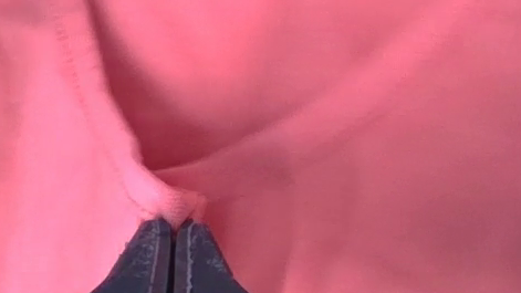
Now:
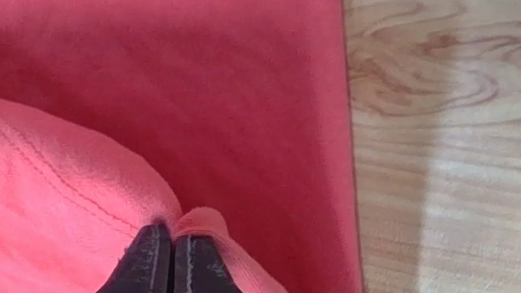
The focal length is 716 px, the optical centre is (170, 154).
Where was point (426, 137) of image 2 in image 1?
out of view
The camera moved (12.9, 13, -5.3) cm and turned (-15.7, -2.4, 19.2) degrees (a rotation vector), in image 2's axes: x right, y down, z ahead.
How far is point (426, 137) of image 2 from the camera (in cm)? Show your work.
Same point in image 1: out of view, so can't triangulate
Depth ≈ 20.3 cm
